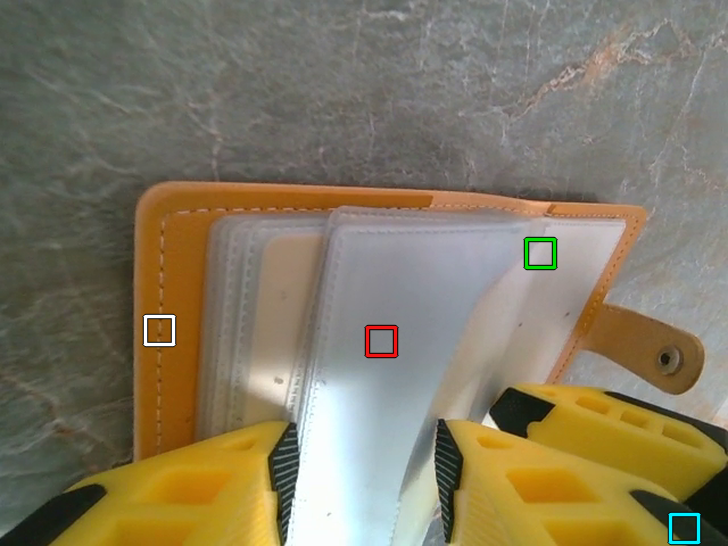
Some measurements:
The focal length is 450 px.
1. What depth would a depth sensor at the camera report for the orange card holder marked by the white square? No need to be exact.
Maybe 7 cm.
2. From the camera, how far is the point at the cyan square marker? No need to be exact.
Depth: 5 cm.
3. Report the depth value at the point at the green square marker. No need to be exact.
Estimated at 12 cm.
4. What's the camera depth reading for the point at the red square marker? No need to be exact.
Approximately 9 cm.
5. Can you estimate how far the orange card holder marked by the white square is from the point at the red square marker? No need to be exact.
It comes to 4 cm.
